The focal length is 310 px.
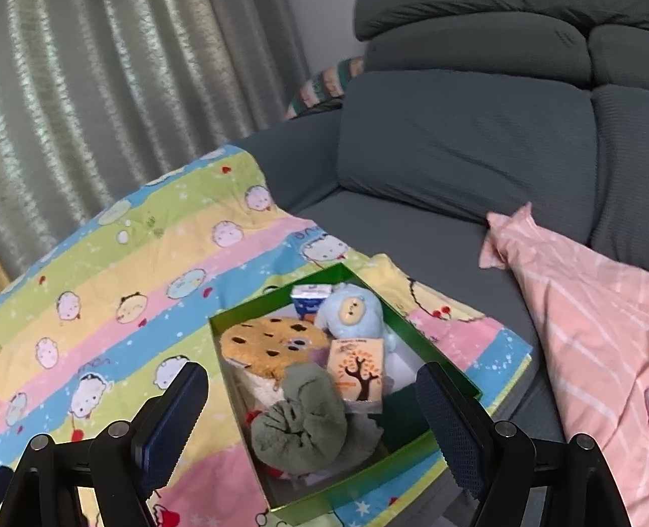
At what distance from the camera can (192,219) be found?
702 mm

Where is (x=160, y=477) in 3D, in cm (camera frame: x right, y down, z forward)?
(-4.5, 5.8, 6.1)

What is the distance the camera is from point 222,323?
0.393 metres

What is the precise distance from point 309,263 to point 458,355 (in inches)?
13.09

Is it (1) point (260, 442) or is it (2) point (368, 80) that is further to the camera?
(2) point (368, 80)

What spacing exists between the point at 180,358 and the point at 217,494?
251 mm

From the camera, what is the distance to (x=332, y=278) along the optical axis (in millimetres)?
440

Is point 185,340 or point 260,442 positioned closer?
point 260,442

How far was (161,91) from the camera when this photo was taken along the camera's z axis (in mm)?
908

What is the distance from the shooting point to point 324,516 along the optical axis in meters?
0.218

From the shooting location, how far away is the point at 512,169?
50.5 cm

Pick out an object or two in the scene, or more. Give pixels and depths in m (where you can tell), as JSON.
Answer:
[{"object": "crumpled grey-green cloth", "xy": [303, 427], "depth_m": 0.232}, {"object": "pale blue plush", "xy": [354, 314], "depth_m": 0.312}, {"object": "green box", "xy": [441, 370]}, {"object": "spotted tan cookie plush", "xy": [265, 346], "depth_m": 0.305}]

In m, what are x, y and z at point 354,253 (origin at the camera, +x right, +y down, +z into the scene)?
(0.057, -0.018, 0.581)

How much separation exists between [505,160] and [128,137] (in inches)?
44.99

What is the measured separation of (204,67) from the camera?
3.219 feet

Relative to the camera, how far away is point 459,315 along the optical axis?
1.317 ft

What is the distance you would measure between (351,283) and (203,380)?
0.329 metres

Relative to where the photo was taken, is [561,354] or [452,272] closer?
[561,354]
